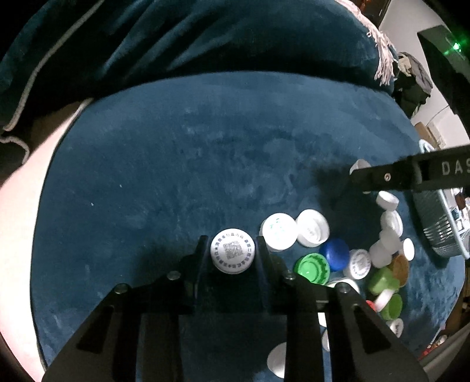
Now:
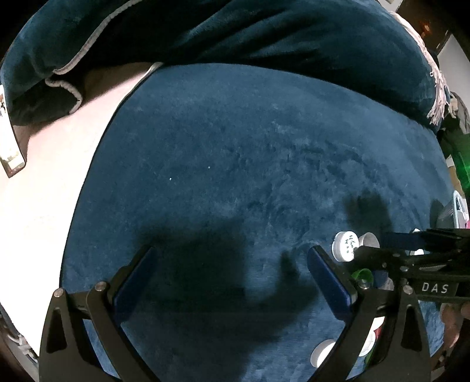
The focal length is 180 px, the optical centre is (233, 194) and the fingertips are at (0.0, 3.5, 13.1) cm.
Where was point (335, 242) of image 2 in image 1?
[261, 230]
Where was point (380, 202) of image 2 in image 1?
[324, 174]
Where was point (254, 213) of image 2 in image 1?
[162, 219]
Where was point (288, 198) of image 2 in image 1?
[197, 196]
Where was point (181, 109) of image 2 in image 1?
[101, 137]
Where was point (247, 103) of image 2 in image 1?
[159, 114]
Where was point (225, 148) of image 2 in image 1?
[134, 163]
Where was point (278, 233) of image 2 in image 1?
[189, 234]
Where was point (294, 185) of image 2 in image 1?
[202, 181]
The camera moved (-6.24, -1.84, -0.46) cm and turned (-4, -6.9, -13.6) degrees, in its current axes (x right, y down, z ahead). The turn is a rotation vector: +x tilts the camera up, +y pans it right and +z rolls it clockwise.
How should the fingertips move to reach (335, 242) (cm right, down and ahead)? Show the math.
Same point in image 1: (261, 230)
Lens distortion: too large to triangulate
Depth ≈ 14.5 cm
Right of the camera ≈ 9.5 cm
Down from the camera ≈ 4.5 cm
From the fingertips = (right, down, depth) − fingertips = (9.5, 4.5, 14.5) − (0.0, 3.5, 13.1) = (9.5, 1.0, 1.4) cm
Is that point where the fingertips would close? no
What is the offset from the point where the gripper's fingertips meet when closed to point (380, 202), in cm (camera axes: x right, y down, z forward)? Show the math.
Same point in image 1: (324, 174)
Lens distortion: too large to triangulate
Depth ≈ 17.9 cm
Right of the camera ≈ 19.4 cm
Down from the camera ≈ 1.1 cm
From the fingertips = (right, down, depth) − fingertips = (19.4, 1.1, 17.9) − (0.0, 3.5, 13.1) = (19.4, -2.4, 4.8) cm
Is that point where the fingertips would close? no
